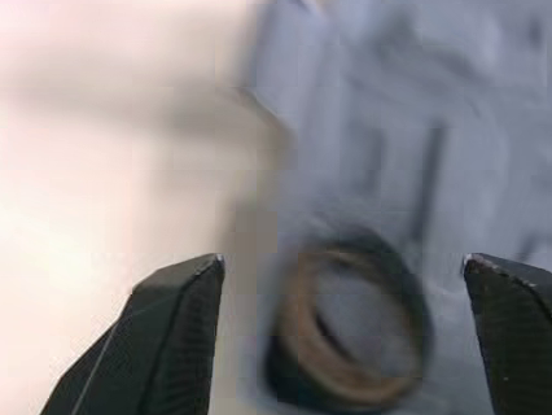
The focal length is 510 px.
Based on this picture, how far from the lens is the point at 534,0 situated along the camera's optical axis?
180 millimetres

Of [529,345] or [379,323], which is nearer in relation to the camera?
[529,345]

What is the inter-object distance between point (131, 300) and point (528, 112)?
0.143 meters

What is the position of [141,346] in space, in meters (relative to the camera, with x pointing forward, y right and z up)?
(0.066, -0.018, -0.018)

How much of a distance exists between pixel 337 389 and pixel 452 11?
13.5 centimetres

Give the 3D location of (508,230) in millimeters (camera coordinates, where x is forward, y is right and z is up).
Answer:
(151, 71, -7)

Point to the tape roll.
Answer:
[351, 327]

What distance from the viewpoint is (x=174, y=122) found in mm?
174

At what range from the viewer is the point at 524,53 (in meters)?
0.169

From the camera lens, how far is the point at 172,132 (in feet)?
0.567

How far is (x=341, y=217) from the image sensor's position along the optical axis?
0.499 ft

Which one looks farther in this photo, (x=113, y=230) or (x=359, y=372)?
(x=113, y=230)

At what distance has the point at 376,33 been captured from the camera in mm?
173

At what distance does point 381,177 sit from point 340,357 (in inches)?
2.21

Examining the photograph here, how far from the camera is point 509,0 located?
182mm

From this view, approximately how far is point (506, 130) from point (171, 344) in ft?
0.444

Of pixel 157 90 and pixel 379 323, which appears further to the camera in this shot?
pixel 157 90

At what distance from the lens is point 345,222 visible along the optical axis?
0.497ft
